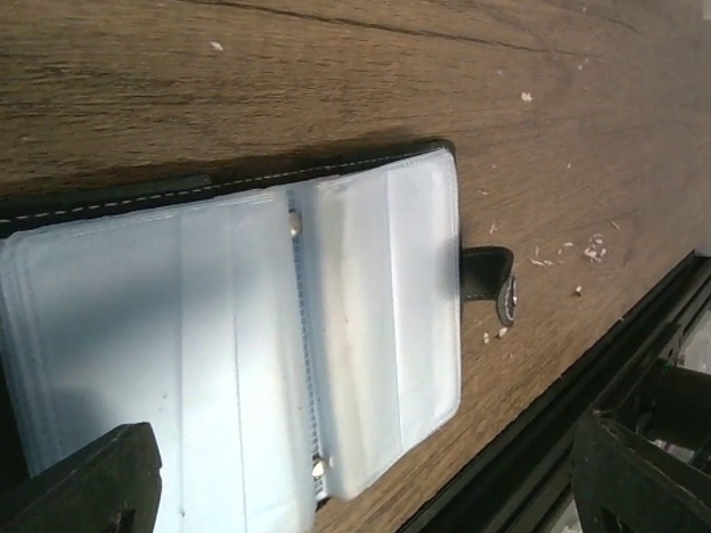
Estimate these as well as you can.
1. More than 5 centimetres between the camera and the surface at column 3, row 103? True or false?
true
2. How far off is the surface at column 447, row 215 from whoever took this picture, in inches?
about 6.6 inches
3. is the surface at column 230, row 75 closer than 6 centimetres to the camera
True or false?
false
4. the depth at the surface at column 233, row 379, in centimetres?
about 11.9 centimetres
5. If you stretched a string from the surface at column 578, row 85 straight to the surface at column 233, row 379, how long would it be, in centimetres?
about 23.3 centimetres
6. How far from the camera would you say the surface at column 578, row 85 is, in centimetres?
about 26.2 centimetres
